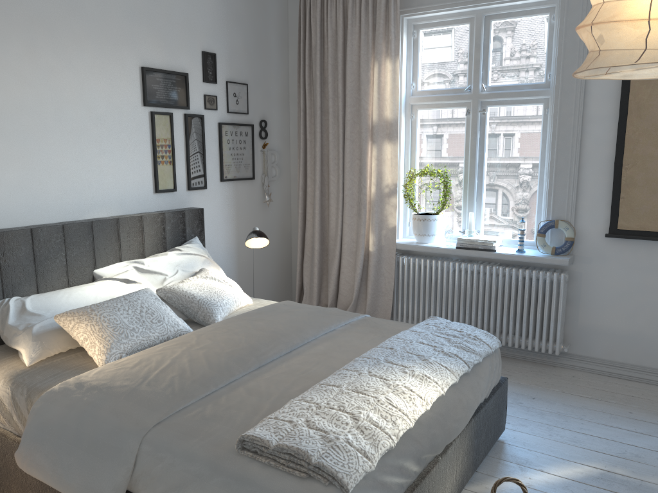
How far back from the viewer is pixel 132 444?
1.82 metres

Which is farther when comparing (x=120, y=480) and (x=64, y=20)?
(x=64, y=20)

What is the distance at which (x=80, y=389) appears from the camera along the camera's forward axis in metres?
2.11

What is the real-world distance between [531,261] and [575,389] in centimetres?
82

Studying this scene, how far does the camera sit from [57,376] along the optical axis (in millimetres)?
2287

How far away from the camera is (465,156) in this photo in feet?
13.3

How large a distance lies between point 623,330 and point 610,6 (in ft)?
9.42

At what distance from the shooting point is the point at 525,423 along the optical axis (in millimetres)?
3002

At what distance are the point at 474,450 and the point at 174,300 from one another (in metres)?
1.61

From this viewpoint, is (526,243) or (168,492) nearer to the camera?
(168,492)

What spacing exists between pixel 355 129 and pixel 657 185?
1971mm

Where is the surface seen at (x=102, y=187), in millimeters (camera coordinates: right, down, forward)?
(-1307, -403, 3288)

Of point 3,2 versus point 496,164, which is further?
point 496,164

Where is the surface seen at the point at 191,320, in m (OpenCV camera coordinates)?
(-0.73, 0.34, 3.03)

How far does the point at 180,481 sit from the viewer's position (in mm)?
1699

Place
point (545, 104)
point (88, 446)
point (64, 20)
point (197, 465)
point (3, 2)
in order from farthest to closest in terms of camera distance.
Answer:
point (545, 104) → point (64, 20) → point (3, 2) → point (88, 446) → point (197, 465)

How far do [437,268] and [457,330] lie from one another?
1.49 metres

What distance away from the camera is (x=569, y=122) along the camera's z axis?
11.6ft

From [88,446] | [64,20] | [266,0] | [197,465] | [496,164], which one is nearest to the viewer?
[197,465]

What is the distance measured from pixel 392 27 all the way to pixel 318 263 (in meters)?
1.76

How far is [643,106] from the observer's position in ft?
10.8

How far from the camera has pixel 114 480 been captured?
5.87 ft

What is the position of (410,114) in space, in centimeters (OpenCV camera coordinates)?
(61, -106, 422)
